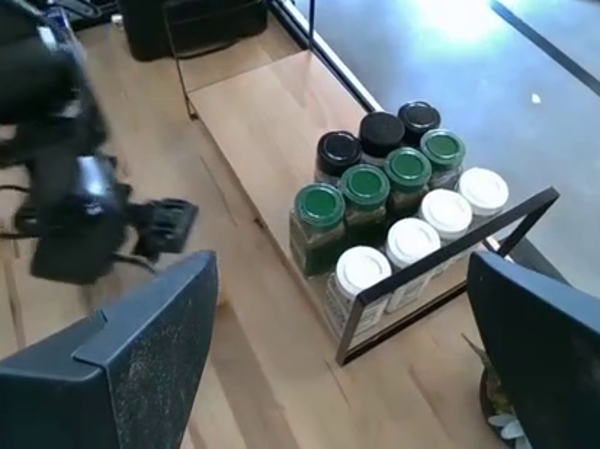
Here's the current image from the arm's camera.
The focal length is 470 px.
How wide does the hand have to open to take the black lid @ (381, 124)?
(a) 0.9 in
(b) 3.0 in
(c) 1.7 in
(d) 5.3 in
c
Say the depth of the dark lid @ (419, 115).
(a) 18.8 in
(b) 8.9 in
(c) 39.7 in
a
Say the depth of the dark-lidded spice jar @ (365, 182).
(a) 8.2 in
(b) 4.0 in
(c) 16.8 in
c
The black lid @ (381, 124) — depth?
(a) 18.3 in
(b) 8.5 in
a
